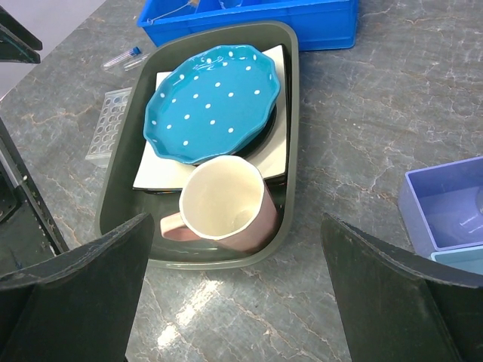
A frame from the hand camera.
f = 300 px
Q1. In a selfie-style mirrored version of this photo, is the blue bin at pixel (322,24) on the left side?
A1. yes

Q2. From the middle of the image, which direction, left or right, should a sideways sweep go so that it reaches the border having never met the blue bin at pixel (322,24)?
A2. left

